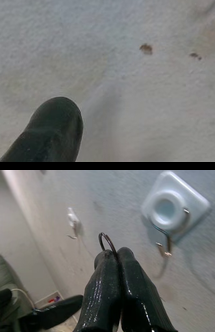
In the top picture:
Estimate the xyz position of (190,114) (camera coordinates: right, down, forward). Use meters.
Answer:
(0.065, 0.027, 0.204)

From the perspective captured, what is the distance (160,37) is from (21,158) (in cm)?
12.5

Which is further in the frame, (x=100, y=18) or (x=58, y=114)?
(x=100, y=18)

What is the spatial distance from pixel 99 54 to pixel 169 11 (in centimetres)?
5.0

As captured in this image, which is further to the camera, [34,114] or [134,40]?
[134,40]

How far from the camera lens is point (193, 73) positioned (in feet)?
0.600

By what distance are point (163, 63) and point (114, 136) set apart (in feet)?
0.242

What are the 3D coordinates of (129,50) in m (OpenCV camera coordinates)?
(0.014, -0.020, 0.173)

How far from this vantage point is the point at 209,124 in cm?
21.0

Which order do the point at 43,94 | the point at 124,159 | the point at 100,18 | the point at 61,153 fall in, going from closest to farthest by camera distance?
the point at 61,153 < the point at 100,18 < the point at 43,94 < the point at 124,159

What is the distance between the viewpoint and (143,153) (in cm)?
22.5

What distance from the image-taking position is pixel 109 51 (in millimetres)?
172

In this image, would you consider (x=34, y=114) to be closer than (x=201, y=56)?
Yes

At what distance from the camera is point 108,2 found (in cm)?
15.7

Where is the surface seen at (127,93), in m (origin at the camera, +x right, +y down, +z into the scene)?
(0.014, 0.009, 0.190)

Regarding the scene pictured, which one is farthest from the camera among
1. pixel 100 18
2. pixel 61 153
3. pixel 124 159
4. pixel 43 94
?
pixel 124 159

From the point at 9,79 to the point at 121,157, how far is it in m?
0.110

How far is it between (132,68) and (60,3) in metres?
0.060

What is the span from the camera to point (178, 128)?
211 millimetres

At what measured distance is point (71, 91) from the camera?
0.613 ft

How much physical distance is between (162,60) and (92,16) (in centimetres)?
5.4

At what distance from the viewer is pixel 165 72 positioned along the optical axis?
0.182m

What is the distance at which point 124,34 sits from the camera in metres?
0.167
